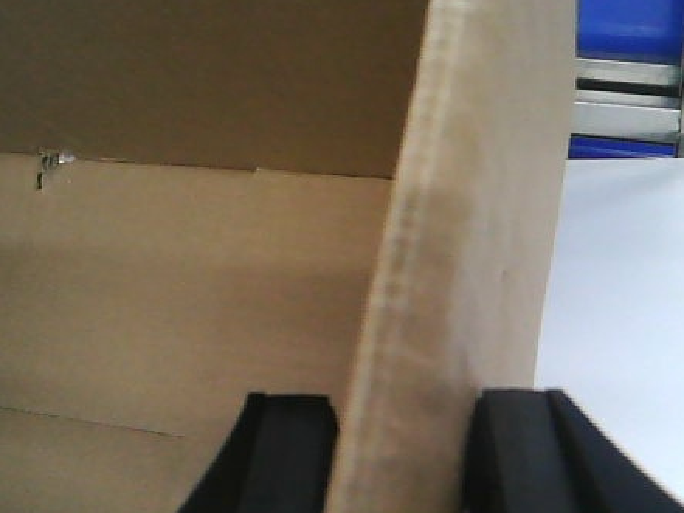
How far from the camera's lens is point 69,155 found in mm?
415

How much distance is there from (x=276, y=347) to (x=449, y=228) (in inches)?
10.99

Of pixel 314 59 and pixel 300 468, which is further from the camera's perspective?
pixel 314 59

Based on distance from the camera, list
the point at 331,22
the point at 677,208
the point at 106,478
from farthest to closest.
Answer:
the point at 677,208 → the point at 106,478 → the point at 331,22

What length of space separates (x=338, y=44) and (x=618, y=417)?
410 mm

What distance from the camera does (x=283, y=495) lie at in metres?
0.087

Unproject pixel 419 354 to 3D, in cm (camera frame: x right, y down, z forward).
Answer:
(0.8, 1.0, 8.2)

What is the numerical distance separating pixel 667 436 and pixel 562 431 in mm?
511

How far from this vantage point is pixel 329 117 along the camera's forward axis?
32.0 centimetres

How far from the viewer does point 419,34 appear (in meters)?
0.254

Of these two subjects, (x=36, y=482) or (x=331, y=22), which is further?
(x=36, y=482)

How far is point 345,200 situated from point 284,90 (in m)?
0.082

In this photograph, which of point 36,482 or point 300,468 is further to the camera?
point 36,482

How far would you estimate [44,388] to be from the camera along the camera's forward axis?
376 mm

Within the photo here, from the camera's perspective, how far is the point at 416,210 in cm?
8.3

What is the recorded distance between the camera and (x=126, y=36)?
0.292 m

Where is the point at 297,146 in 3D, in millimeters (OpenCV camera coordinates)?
(-20, -49, 345)

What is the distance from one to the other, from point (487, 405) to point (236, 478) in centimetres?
3.3

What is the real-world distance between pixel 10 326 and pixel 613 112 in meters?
0.616

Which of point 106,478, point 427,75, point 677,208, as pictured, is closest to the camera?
point 427,75

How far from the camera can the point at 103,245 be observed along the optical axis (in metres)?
0.396

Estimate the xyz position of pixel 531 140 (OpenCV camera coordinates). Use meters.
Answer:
(0.035, -0.022, 0.141)

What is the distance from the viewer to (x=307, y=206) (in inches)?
14.95
